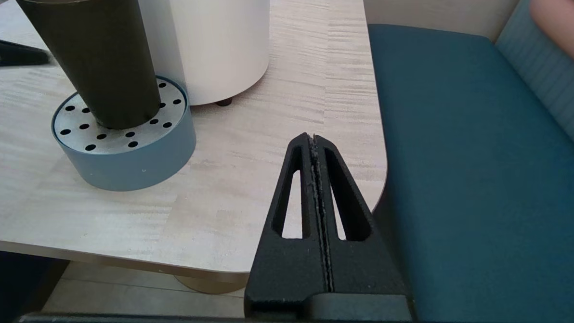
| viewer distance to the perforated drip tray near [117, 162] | 10.0 in |
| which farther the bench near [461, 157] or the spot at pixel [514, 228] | the bench near [461, 157] |
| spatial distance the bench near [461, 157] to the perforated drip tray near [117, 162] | 29.9 in |
